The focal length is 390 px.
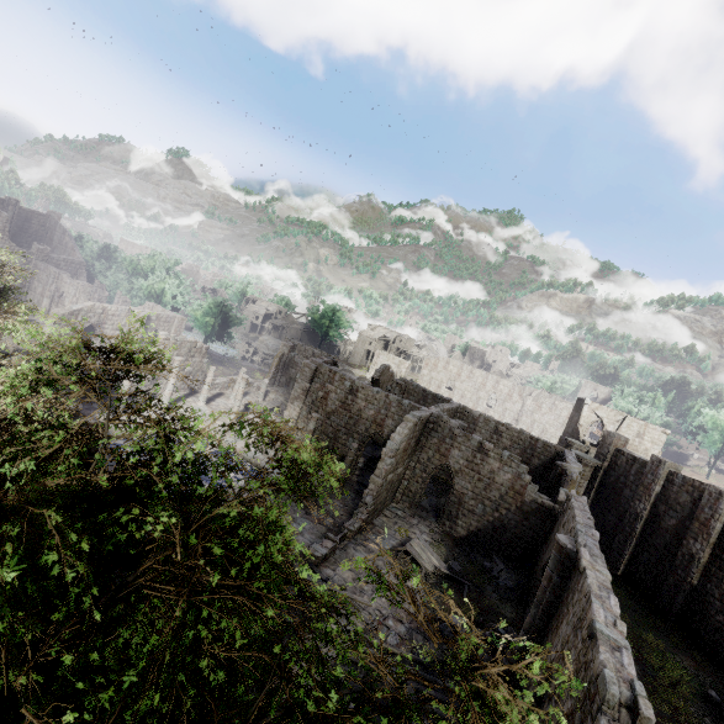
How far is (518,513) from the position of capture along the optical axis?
962 inches

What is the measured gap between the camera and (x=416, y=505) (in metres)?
27.3

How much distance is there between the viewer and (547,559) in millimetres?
19217

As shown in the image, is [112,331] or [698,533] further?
[112,331]

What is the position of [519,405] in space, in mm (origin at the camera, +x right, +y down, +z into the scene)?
(27671, 7660, 69361)

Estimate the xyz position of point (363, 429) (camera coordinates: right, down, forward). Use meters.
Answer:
(0.09, 5.04, 29.25)

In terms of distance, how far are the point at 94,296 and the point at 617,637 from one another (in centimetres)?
5947

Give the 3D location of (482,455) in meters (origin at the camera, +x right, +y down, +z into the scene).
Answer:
(7.76, 6.05, 25.49)

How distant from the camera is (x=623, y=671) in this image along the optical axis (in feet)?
27.3

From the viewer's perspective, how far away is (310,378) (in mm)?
30861

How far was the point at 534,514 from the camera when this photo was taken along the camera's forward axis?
2402cm

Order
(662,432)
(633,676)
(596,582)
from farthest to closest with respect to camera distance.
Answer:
(662,432) → (596,582) → (633,676)

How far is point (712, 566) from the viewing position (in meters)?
22.3

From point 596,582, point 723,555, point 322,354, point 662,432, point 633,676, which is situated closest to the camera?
point 633,676

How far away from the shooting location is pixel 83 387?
5.09 metres

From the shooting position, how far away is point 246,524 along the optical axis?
5088 mm

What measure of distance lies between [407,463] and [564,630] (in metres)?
15.0

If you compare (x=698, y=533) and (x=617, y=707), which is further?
(x=698, y=533)

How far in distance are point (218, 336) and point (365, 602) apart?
1696 inches

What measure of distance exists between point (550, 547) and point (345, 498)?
39.7 feet

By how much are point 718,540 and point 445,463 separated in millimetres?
15356

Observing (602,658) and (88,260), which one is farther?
(88,260)

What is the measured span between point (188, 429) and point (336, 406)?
975 inches
